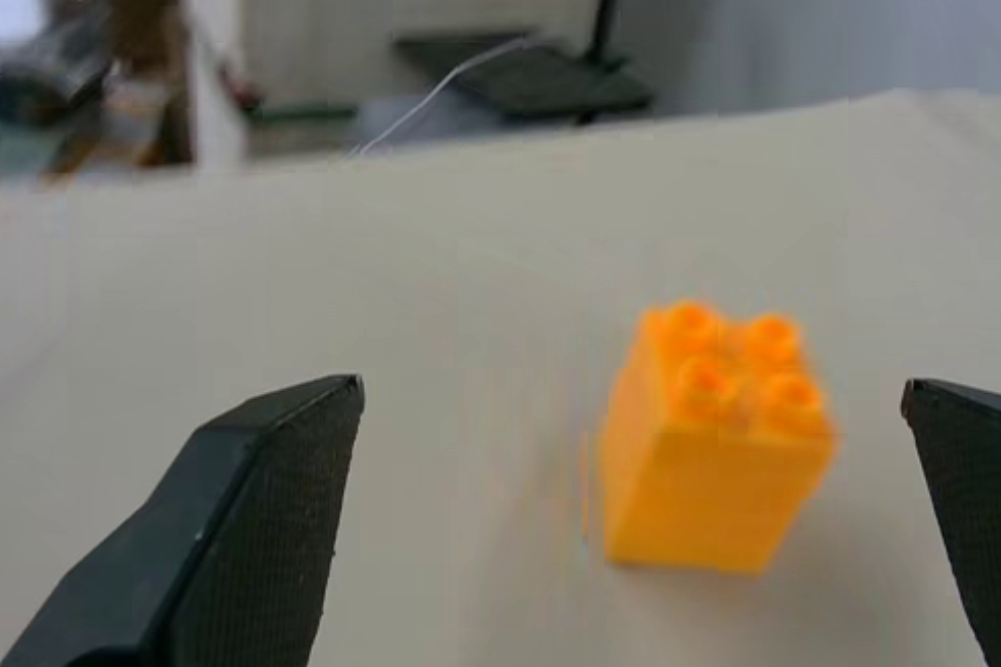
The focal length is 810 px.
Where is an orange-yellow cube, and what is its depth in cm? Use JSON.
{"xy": [717, 432], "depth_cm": 14.6}
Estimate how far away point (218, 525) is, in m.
0.064
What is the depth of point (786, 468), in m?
0.148
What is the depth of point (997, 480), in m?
0.083
